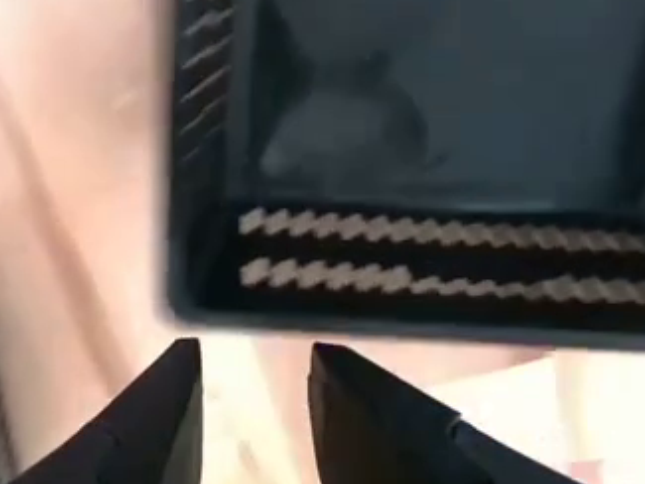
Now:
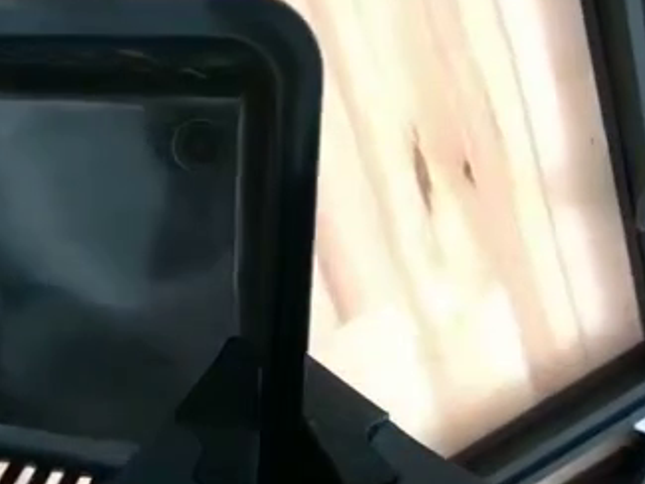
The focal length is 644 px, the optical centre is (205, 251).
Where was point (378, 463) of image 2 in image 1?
on the gripper
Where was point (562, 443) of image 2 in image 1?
out of view
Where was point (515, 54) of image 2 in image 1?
out of view
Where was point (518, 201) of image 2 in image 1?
out of view
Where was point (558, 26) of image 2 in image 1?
out of view
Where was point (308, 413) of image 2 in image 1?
on the gripper
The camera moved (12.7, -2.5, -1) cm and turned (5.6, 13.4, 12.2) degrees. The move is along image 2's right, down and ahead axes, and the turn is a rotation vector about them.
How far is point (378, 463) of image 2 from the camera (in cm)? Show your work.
Match in image 1: it moves with the camera, so can't triangulate
Depth ≈ 6.4 cm
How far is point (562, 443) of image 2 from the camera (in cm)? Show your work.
Match in image 1: out of view, so can't triangulate
Depth ≈ 30.2 cm
